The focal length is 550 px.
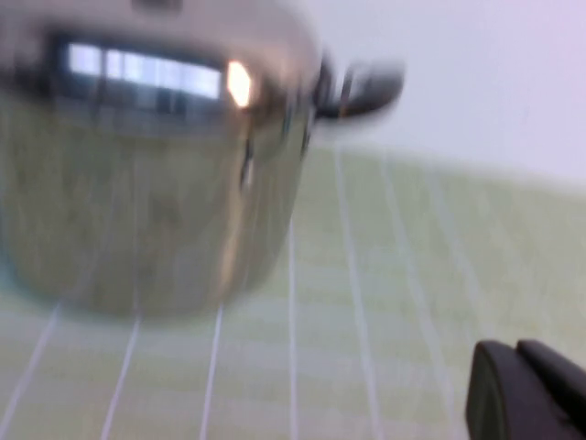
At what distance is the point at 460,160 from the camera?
0.61 metres

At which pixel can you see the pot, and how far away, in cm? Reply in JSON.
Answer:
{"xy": [157, 183], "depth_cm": 28.1}

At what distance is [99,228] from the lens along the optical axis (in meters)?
0.29

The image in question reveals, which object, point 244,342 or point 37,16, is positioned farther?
point 244,342

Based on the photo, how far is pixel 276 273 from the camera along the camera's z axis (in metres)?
0.41

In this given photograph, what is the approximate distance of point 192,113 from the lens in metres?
0.26

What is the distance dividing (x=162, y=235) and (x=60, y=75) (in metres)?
0.09

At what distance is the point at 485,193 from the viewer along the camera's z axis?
57.6 centimetres

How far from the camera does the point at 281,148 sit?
12.29 inches

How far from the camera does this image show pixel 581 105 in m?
0.57

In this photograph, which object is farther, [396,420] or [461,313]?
[461,313]

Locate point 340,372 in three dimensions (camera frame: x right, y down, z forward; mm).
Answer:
(30, 87, 345)

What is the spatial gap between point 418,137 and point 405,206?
10.5 cm

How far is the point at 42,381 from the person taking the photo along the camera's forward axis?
11.80 inches

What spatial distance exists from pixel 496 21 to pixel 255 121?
357mm

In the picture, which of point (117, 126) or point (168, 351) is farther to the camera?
point (168, 351)

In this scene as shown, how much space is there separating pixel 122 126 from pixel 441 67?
1.274 feet

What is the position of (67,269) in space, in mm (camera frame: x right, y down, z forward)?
(-127, 22, 317)
